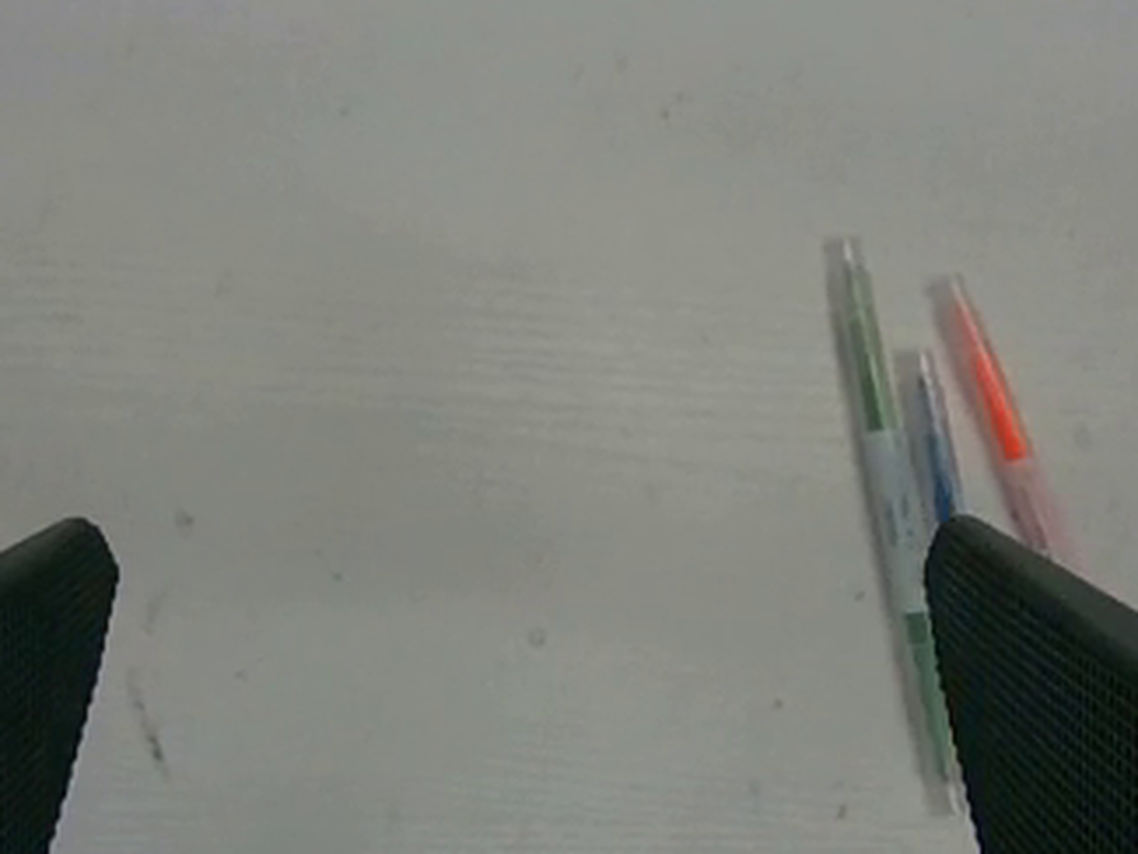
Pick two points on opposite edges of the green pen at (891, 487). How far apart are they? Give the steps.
Real size ≈ 15.3 cm
Opposite edges: (843, 238), (955, 811)
Size in the image = √((955 - 843)² + (811 - 238)²) = 584 px
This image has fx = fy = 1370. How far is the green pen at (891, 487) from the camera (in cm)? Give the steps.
Depth = focal length · real size / size in the image = 1370 · 15.3 / 584 = 35.9 cm
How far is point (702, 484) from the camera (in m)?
0.354
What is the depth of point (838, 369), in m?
0.363
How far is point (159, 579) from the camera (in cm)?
33.2
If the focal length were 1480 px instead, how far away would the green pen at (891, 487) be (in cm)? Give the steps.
Depth = focal length · real size / size in the image = 1480 · 15.3 / 584 = 38.8 cm
